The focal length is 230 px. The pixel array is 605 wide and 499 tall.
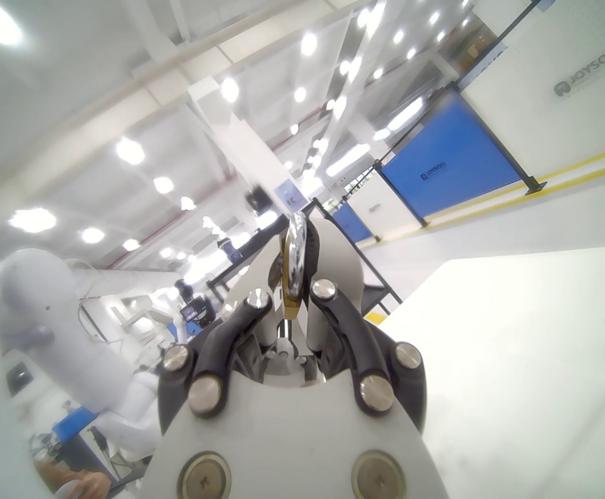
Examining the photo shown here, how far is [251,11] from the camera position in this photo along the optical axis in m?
2.531

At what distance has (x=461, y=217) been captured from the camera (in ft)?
8.186

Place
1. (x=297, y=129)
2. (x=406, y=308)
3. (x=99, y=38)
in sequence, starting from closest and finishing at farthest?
(x=406, y=308) → (x=99, y=38) → (x=297, y=129)

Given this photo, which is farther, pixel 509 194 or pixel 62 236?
pixel 62 236

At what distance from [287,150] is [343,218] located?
2.027 m

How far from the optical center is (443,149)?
7.475ft

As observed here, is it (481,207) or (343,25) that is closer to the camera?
(481,207)

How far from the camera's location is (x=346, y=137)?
5.923 metres

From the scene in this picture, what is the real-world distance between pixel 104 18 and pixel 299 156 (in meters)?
4.300

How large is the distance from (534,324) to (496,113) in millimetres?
2209

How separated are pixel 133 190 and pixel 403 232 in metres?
4.341

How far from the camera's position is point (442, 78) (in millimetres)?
4907

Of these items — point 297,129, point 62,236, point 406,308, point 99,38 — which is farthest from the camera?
point 297,129

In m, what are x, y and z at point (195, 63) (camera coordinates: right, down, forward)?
(-1.124, -1.929, 2.392)

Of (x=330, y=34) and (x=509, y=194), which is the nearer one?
(x=509, y=194)

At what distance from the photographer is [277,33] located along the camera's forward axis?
8.337ft

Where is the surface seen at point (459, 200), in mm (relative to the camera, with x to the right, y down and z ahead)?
(1840, -441, 2521)

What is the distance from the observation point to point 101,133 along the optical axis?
2.201 meters

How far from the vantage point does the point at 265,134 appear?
14.362 ft

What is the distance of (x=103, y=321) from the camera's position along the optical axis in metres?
4.231

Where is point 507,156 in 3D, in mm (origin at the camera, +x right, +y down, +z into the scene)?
(1810, -718, 1851)

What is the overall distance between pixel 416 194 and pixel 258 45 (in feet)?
8.631

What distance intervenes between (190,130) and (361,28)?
10.509ft
